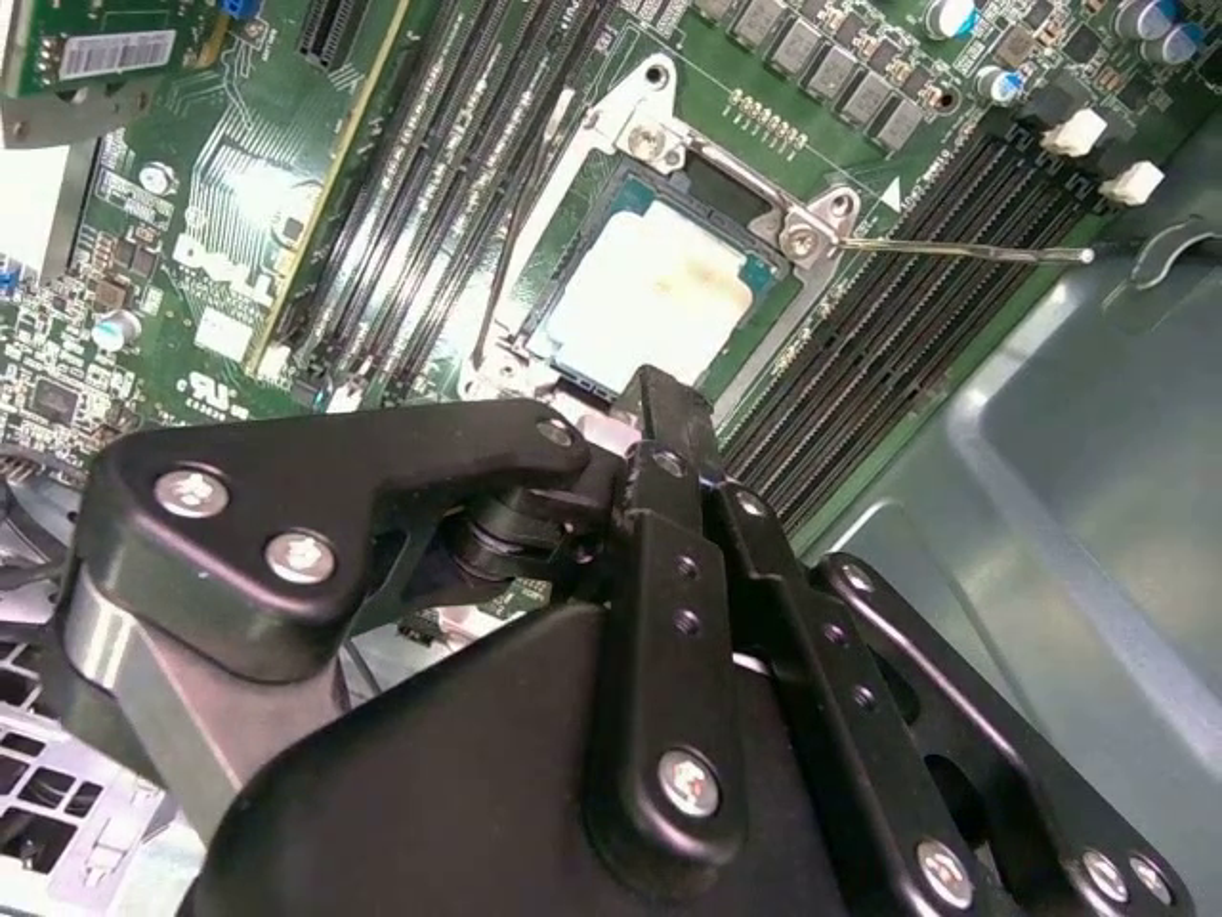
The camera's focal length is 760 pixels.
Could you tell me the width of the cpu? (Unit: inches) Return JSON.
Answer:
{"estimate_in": 1.7}
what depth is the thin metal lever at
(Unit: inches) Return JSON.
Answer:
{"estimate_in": 7.6}
